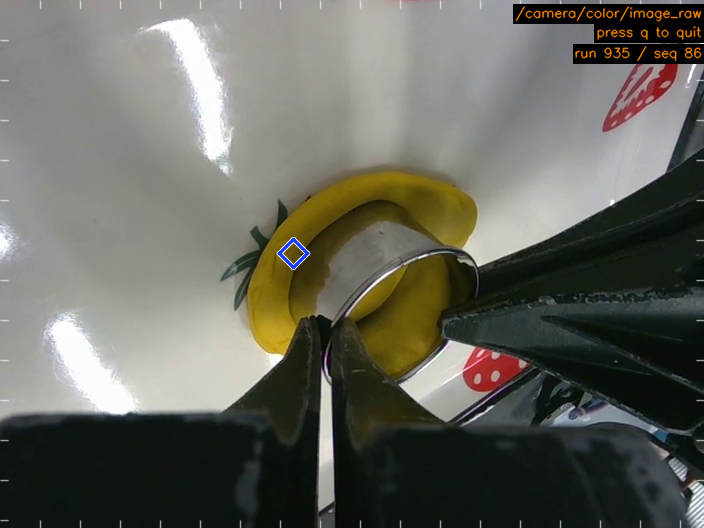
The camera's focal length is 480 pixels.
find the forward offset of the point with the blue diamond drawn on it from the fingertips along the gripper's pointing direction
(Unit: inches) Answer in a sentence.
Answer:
The point with the blue diamond drawn on it lies ahead of the gripper tips, along the gripper axis, by 0.8 inches.
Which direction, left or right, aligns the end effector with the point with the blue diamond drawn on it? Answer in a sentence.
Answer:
For alignment with the point with the blue diamond drawn on it, the direction of travel is left.
